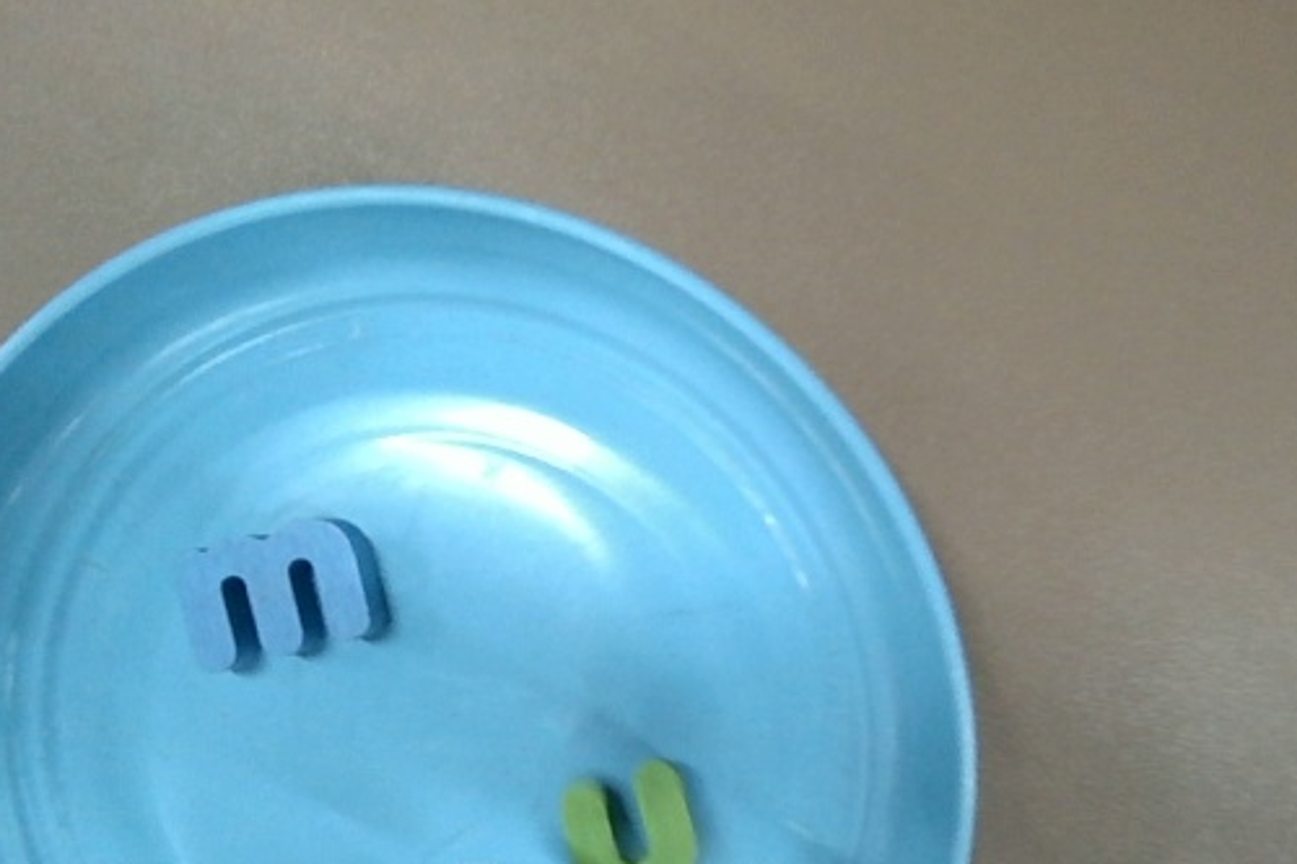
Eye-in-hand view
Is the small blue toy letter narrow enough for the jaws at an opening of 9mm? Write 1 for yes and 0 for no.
0
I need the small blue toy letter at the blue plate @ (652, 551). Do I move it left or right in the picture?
Right
